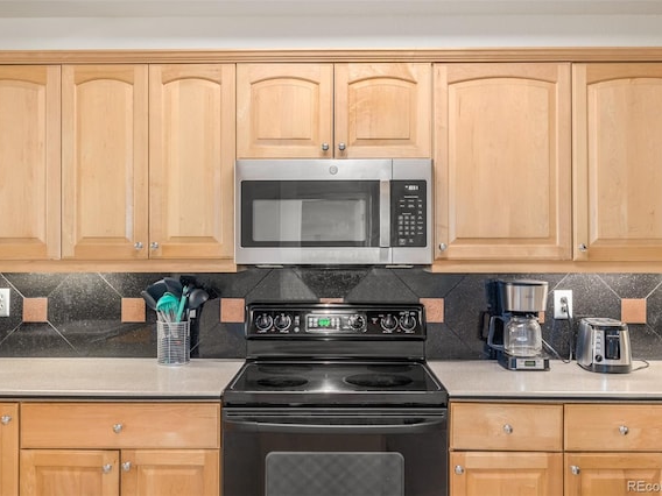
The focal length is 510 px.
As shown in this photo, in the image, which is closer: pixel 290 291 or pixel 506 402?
pixel 506 402

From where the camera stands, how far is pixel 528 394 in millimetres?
1717

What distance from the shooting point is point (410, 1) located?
204cm

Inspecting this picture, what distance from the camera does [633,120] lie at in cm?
198

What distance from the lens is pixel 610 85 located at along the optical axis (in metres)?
1.99

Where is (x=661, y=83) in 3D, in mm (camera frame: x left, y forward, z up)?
(-1280, 1983, 639)

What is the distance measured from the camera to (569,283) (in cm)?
231

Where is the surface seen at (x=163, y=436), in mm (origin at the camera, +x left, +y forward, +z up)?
(565, 1727, -636)

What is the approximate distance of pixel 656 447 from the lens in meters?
1.71

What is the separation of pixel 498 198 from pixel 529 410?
2.58 feet

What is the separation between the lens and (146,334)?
234 centimetres

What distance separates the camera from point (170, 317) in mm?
2149

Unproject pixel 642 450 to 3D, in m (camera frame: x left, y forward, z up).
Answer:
(-1.04, 1.71, -0.68)

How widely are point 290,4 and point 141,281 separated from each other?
1.37m

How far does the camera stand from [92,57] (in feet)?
6.61

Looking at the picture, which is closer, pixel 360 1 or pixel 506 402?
pixel 506 402

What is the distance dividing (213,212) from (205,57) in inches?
24.0

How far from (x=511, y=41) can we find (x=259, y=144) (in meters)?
1.14

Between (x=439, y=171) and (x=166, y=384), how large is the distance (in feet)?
4.27

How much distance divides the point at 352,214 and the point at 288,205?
0.82ft
